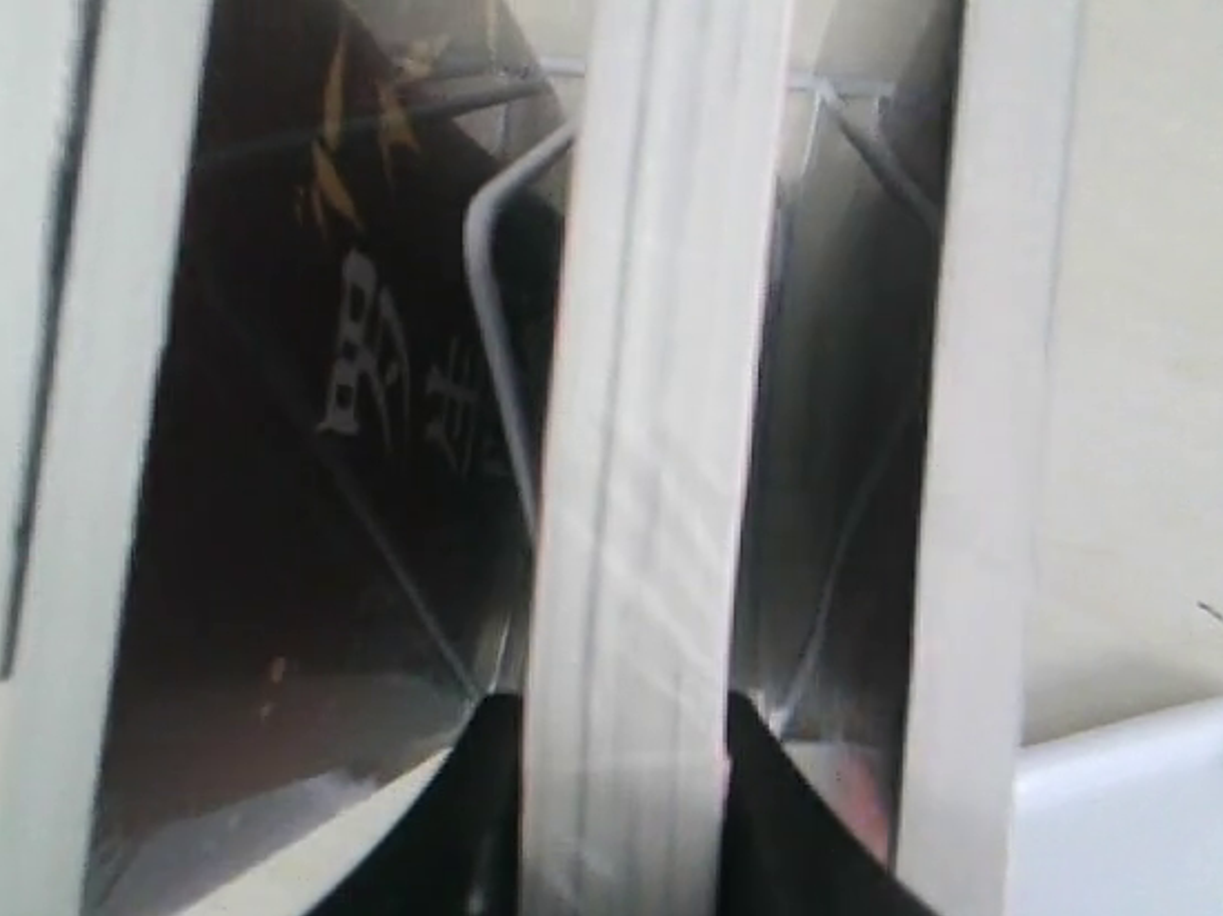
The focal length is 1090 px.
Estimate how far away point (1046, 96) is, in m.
0.099
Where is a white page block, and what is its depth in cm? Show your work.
Position in the image: (645, 439)
Edge pixels: (540, 519), (740, 536)
Apparent span = sqrt((740 - 540)^2 + (536 - 519)^2) = 201 px
Real span: about 1.6 cm
Depth = focal length * real span / apparent span = 1090 * 1.6 / 201 = 8.7 cm
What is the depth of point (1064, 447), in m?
0.310
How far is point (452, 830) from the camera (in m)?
0.083
